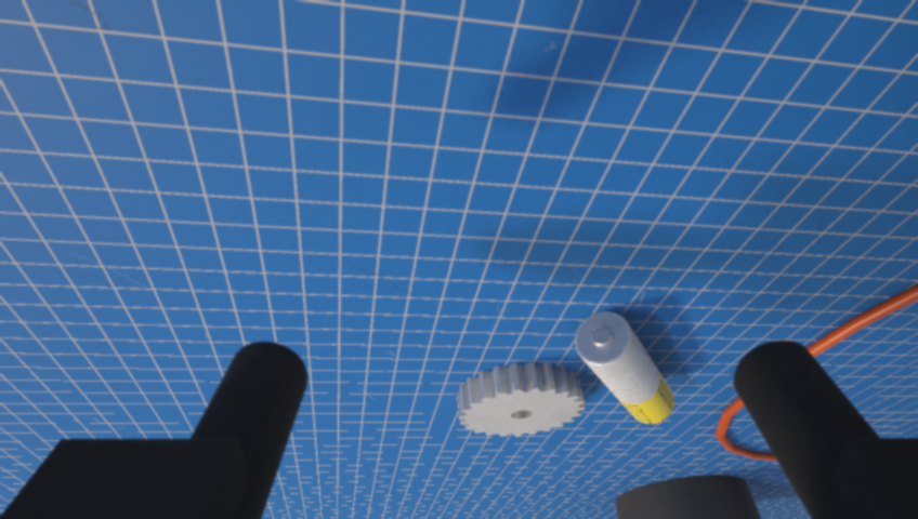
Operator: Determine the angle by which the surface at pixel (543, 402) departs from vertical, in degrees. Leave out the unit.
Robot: 90
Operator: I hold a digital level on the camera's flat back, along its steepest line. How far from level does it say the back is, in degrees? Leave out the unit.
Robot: 54
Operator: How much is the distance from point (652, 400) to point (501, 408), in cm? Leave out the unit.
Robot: 5.5
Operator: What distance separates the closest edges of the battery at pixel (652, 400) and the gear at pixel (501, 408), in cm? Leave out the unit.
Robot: 1.2
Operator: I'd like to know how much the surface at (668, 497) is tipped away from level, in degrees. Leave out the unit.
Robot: 86
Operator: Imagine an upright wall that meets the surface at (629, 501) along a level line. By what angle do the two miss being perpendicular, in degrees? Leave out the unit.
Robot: 86
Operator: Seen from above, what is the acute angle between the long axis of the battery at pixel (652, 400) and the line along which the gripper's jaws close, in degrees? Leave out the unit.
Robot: 62
